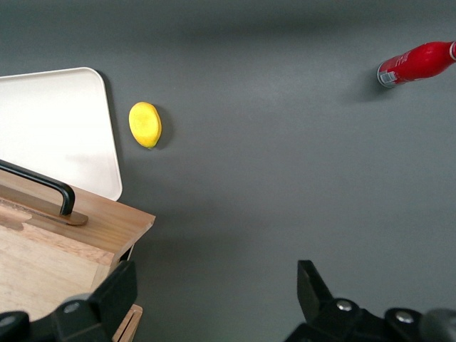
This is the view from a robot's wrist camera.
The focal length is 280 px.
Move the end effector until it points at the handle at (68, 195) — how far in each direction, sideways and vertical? The horizontal and vertical correction to target the handle at (68, 195) is 16.8 centimeters to the left and 0.8 centimeters up.
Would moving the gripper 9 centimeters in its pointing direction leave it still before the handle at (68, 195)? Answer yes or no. Yes.
